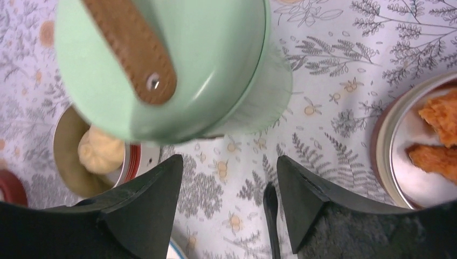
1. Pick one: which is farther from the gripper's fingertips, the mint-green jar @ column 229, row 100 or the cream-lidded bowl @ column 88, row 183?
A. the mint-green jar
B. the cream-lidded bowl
B. the cream-lidded bowl
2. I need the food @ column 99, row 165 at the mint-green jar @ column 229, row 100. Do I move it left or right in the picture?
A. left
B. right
B. right
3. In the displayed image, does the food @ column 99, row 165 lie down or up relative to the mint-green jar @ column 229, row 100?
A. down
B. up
A. down
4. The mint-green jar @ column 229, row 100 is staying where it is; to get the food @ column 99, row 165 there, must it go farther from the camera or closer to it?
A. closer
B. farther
A. closer
